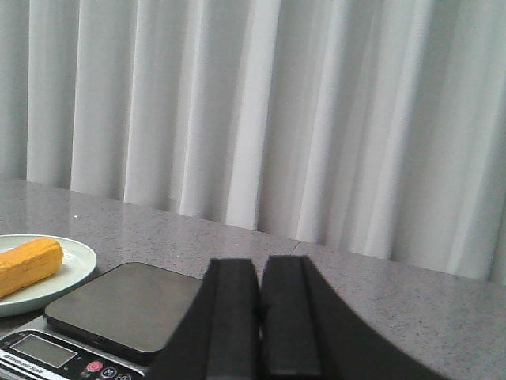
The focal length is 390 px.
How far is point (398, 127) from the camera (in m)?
0.672
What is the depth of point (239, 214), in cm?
79.6
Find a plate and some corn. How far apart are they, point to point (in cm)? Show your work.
Plate: pixel (80, 257), depth ≈ 52.3 cm
Corn: pixel (28, 263), depth ≈ 44.8 cm
Difference in the image plane ≈ 2.7 cm
Depth difference = 52.3 - 44.8 = 7.5 cm
Straight-line distance = sqrt(difference in the image plane^2 + depth difference^2) = sqrt(2.7^2 + 7.5^2) = 8.0 cm
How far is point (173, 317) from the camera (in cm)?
37.8
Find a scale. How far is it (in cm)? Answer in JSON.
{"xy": [103, 332], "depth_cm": 34.6}
